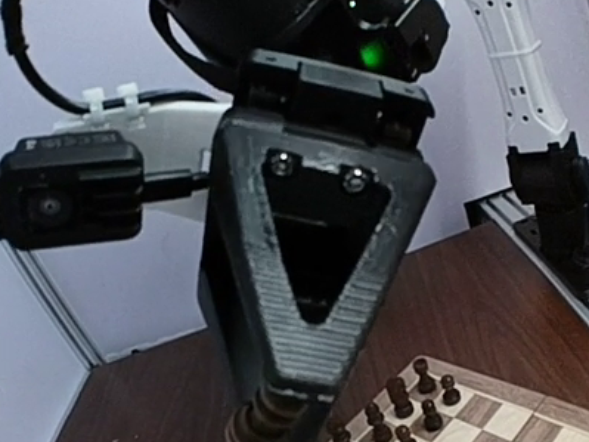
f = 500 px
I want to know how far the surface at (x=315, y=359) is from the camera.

around 10 centimeters

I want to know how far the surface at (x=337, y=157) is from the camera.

around 14 centimeters

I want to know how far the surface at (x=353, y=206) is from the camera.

around 14 centimeters

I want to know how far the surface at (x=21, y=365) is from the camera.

around 67 centimeters

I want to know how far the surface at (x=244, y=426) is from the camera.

around 11 centimeters

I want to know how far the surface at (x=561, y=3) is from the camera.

around 64 centimeters

